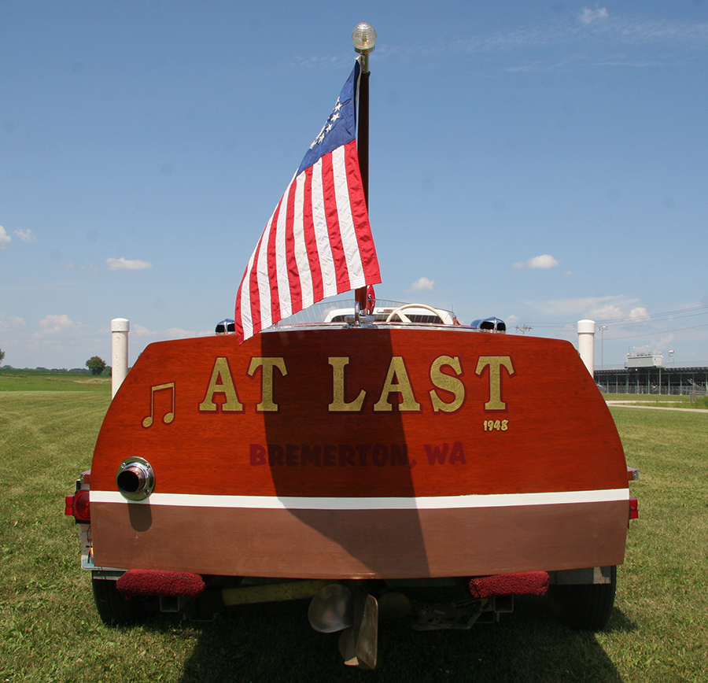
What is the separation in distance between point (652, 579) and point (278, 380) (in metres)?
4.06

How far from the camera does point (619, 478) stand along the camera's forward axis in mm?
2830

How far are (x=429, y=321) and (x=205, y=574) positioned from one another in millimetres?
4527

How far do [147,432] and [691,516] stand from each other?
6.87 metres

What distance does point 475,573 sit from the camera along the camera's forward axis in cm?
270

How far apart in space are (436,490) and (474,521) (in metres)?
0.23

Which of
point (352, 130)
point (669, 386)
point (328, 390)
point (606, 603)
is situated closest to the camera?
point (328, 390)

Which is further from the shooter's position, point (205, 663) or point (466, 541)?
point (205, 663)

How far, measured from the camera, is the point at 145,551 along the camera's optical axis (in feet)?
9.11

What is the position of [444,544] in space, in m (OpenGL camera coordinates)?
(0.41, -0.93, -2.69)

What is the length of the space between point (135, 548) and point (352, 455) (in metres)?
1.13

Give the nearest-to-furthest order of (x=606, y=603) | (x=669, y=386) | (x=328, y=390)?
(x=328, y=390) → (x=606, y=603) → (x=669, y=386)

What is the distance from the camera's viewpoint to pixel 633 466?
10.7 m

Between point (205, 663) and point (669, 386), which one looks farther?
point (669, 386)

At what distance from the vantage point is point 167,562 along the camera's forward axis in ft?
9.05

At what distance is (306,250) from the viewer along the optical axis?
9.48 ft

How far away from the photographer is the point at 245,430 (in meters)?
2.71

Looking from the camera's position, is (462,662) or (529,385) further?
(462,662)

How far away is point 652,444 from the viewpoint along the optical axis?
14148 millimetres

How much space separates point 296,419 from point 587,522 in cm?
147

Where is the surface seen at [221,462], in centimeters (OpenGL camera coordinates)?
(-62, -56, -272)

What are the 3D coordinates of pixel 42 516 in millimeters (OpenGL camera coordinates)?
(-3593, -2021, -6773)

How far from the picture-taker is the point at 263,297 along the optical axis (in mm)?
2867
